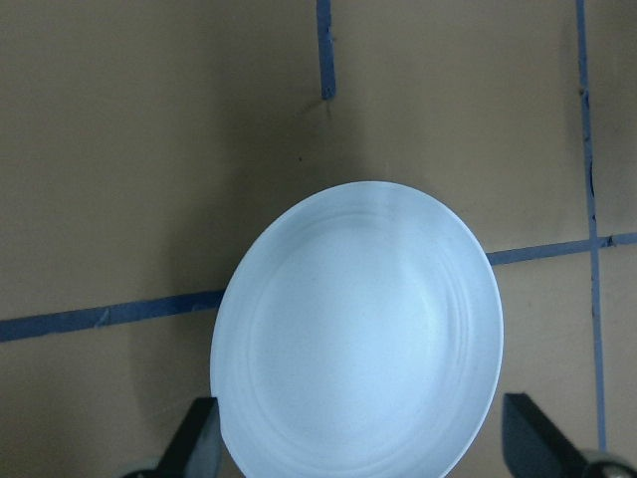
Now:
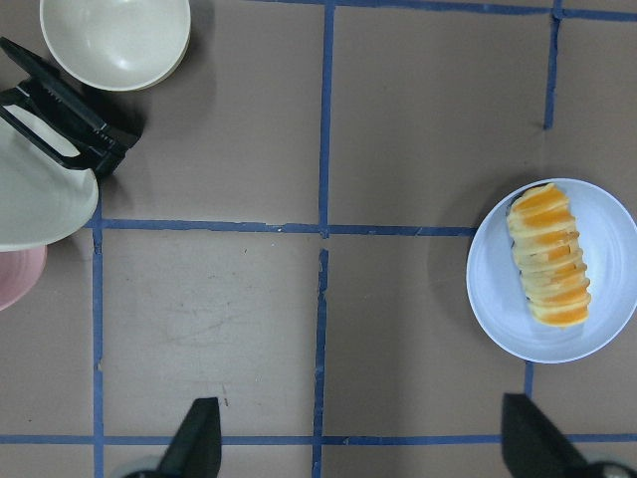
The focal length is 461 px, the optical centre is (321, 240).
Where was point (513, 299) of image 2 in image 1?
[313, 408]
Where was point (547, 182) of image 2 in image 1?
[346, 191]
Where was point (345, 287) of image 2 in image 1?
out of view
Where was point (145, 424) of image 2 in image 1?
out of view
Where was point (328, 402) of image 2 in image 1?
out of view
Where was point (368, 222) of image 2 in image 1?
out of view
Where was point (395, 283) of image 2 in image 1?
[63, 440]
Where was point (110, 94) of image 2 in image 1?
out of view
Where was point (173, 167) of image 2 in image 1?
out of view
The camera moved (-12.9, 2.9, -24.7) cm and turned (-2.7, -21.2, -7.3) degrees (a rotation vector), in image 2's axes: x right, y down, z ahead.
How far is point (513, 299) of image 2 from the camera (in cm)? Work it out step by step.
In image 1: (313, 408)
Lens distortion: small
With the camera's turn undone = (313, 408) rotated by (2.7, 21.2, 7.3) degrees = (467, 401)
Shift in y = 401 - 299 = 102 px
Pixels from centre = 401 - 240 = 161 px
Depth = (focal length * move down - pixels from centre * move ahead) / shift = (461 * 2.9 - 161 * (-24.7)) / 102 = (1336.9 - (-3976.7)) / 102 = 5313.6 / 102 = 52.1 cm
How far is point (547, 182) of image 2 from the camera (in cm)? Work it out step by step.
In image 1: (346, 191)
Lens distortion: small
With the camera's turn undone = (346, 191) rotated by (2.7, 21.2, 7.3) degrees = (538, 178)
Shift in x = 538 - 547 = -9 px, too small to triangulate
Estimated depth ≈ 48.8 cm
